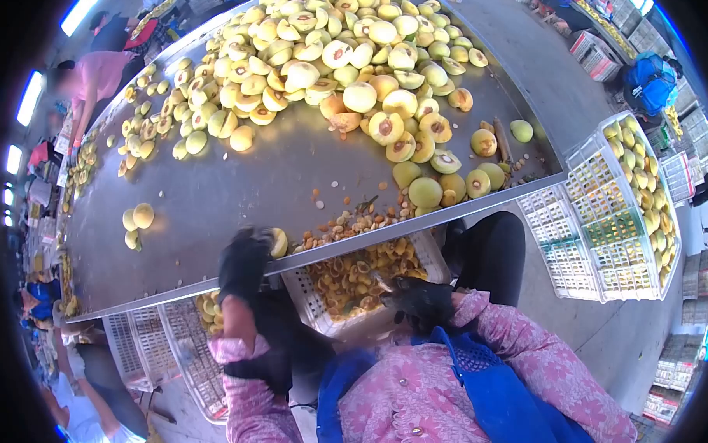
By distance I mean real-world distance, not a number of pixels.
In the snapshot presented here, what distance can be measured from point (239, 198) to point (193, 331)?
59.9cm

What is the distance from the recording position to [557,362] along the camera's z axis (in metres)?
0.170

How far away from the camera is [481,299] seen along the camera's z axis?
32.4 centimetres

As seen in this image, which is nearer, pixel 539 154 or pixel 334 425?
pixel 334 425

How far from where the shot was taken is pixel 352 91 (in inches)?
15.01

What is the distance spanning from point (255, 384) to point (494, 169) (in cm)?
53.7

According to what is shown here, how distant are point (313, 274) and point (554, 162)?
716 mm

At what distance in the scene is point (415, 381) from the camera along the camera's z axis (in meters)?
0.221

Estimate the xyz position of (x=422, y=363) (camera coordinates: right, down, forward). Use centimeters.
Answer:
(8.2, 17.2, 24.5)

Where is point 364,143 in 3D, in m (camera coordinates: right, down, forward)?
(0.021, -0.162, 0.475)

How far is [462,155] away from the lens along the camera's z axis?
440mm

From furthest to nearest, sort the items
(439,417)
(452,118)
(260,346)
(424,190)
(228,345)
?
(452,118) > (424,190) > (260,346) > (228,345) > (439,417)

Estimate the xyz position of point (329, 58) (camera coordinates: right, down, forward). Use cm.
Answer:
(-5.4, -33.5, 40.6)

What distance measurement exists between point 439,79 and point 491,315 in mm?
468

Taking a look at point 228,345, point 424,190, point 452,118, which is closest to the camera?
point 228,345

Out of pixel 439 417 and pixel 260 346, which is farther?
pixel 260 346

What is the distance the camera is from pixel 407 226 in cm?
37.3

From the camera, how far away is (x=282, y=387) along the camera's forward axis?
26.9 cm

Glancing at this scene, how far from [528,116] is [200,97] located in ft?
2.654

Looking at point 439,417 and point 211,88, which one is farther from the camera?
point 211,88

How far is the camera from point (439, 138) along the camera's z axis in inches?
16.43

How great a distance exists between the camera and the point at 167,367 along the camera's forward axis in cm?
66.6

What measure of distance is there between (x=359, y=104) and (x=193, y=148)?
42.1 centimetres
